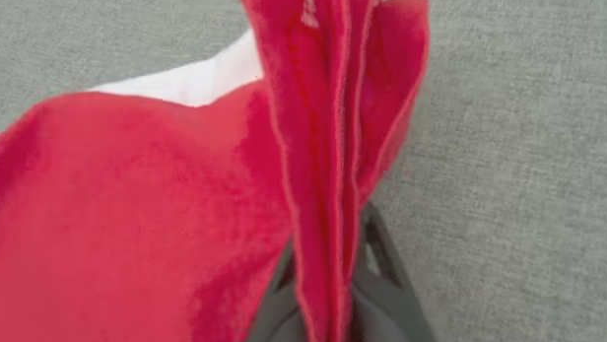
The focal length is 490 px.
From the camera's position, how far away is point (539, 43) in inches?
6.20

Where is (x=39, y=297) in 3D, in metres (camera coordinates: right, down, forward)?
(-0.073, 0.035, 0.137)

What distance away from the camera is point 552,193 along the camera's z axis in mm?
129

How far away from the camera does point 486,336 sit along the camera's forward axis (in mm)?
115

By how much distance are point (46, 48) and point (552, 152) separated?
0.739 ft

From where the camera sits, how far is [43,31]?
9.66 inches

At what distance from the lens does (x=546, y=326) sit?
11.2 centimetres

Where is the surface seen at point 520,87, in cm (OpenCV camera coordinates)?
(6.8, -2.6, 15.0)

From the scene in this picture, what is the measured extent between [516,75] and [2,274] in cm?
16.8

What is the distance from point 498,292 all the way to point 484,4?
4.23 inches

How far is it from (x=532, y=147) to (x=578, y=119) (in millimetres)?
16

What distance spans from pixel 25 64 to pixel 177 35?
3.22 inches

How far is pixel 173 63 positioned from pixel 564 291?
0.16 m

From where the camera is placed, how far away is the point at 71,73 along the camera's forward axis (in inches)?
8.61

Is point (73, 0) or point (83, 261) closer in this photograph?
point (83, 261)

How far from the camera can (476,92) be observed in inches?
6.02

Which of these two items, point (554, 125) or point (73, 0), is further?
point (73, 0)

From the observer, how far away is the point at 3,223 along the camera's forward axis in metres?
0.15

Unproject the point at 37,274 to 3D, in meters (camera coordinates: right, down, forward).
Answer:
(-0.076, 0.030, 0.140)

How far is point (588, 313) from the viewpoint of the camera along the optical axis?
0.11m
